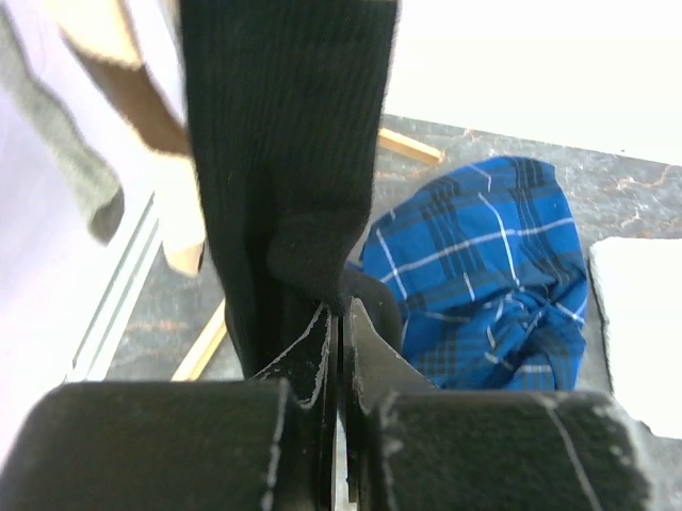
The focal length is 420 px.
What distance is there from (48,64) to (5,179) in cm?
11.9

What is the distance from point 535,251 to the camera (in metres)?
0.44

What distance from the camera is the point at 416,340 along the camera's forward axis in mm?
423

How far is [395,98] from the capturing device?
2.107 ft

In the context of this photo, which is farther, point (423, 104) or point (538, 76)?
point (423, 104)

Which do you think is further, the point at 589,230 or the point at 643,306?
the point at 589,230

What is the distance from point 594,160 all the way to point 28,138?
70.9 centimetres

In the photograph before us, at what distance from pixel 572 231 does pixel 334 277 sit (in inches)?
15.76

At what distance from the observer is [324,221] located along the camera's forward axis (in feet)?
0.39

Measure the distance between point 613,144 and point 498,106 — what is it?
18.9cm

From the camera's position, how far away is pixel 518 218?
442 millimetres

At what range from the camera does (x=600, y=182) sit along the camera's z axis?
0.60m

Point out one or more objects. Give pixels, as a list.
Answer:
- black ribbed sock [288,160]

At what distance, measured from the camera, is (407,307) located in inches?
16.07

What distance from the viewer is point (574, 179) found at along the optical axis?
59.9 centimetres

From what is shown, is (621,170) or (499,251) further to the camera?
(621,170)

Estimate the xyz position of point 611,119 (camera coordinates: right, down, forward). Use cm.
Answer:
(38.4, -20.0, 60.1)

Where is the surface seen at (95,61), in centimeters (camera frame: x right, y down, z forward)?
(-10.2, -8.0, 16.8)
